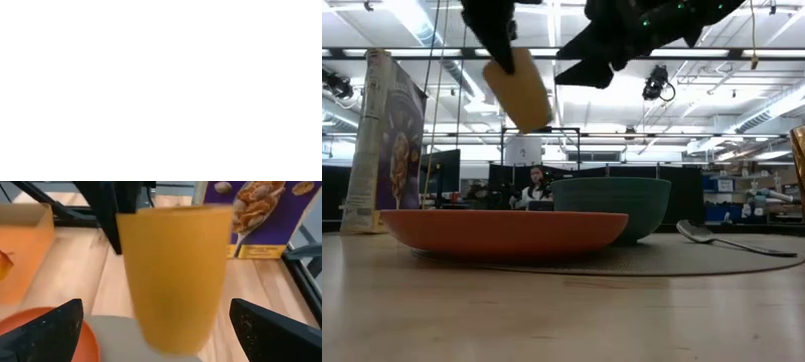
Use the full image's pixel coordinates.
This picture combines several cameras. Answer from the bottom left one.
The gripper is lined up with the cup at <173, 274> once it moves 0.4 inches right and 0.3 inches up.
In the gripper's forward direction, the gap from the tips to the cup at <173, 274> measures 0.9 inches.
